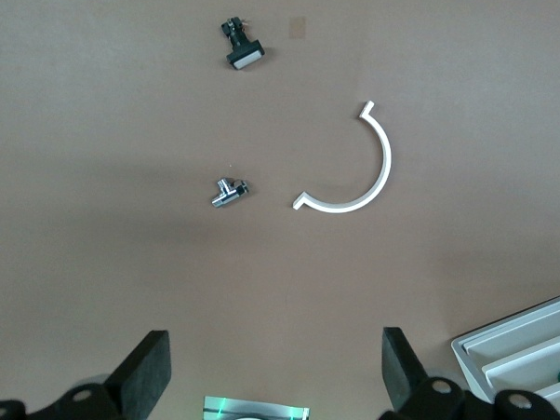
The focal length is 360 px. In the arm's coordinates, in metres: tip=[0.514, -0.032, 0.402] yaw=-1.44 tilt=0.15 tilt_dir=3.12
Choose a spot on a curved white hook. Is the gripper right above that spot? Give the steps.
Curved white hook: at (304, 198)
Spot straight below the gripper: (299, 178)
Gap right in the image: about 0.007 m
Gap up in the image: about -0.028 m
Image right, in the arm's axes = (cos(yaw), sin(yaw)) = (cos(-1.44), sin(-1.44)) = (0.130, -0.991)
Image up, in the arm's axes = (-sin(yaw), cos(yaw)) = (0.991, 0.130)
Move = gap right * image right + gap up * image up = 0.007 * (0.130, -0.991) + (-0.028) * (0.991, 0.130) = (-0.027, -0.011) m
Goal = tip + move = (0.514, -0.032) + (-0.027, -0.011) = (0.487, -0.043) m
Length of the move = sqrt((-0.027)^2 + (-0.011)^2) = 0.029 m
Lined up (within 0.02 m)? 0.029 >= 0.02, so no
